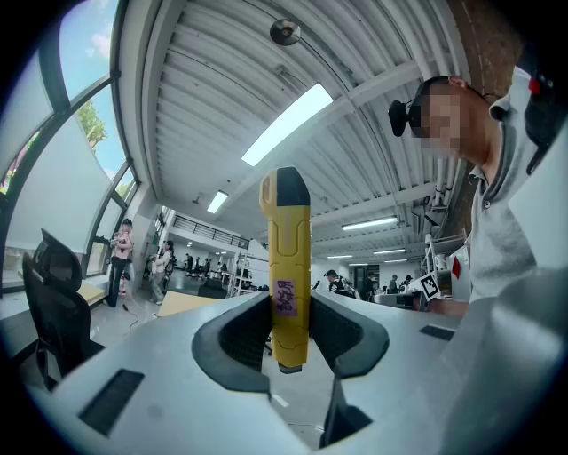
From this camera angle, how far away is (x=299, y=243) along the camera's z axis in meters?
0.082

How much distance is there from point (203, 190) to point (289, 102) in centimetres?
284.3

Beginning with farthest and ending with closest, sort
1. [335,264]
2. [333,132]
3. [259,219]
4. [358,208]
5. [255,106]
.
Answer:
[335,264]
[259,219]
[358,208]
[333,132]
[255,106]

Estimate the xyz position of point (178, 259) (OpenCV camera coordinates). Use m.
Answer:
(-4.479, 1.413, 4.601)

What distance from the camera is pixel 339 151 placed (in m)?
1.669

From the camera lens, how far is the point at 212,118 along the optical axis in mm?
1340

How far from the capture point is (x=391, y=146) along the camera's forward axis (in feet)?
4.539

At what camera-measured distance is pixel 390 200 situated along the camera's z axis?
2.204m

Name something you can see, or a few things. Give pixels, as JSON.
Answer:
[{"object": "yellow utility knife", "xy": [286, 259]}]

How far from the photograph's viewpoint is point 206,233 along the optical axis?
4.979 m

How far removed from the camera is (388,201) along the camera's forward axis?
88.22 inches

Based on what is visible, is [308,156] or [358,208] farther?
[358,208]

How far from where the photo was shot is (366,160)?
5.581 feet

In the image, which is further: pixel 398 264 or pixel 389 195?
pixel 398 264

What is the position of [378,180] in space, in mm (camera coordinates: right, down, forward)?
(1567, -773, 1997)

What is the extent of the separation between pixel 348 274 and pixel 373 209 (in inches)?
128.48

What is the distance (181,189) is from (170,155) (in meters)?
1.362

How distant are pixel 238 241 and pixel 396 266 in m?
6.575
